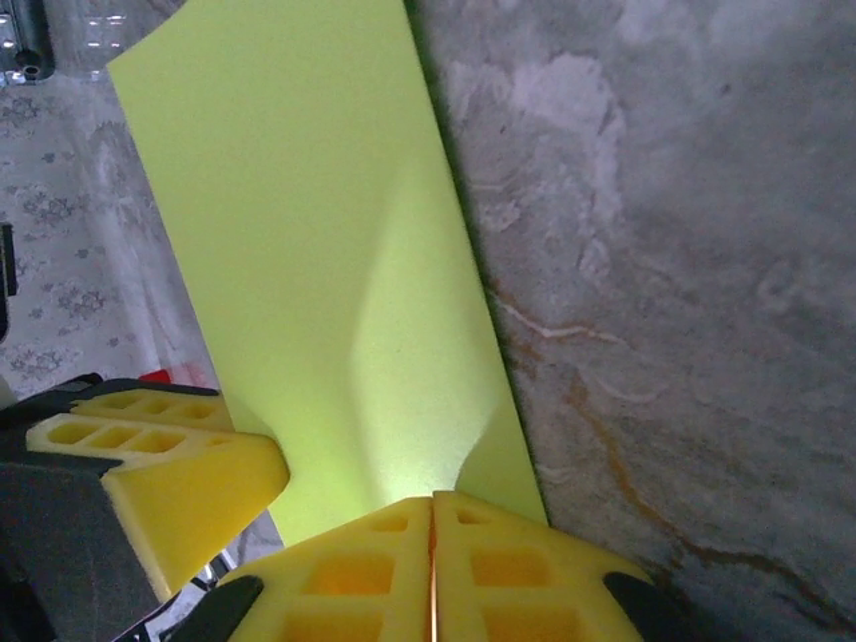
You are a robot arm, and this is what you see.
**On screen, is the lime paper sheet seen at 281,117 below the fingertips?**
nope

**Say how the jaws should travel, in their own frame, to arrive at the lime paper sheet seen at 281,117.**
2.7 cm left, 6.5 cm up, 2.9 cm forward

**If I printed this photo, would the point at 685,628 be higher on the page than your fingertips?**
nope

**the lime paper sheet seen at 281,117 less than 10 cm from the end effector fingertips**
yep

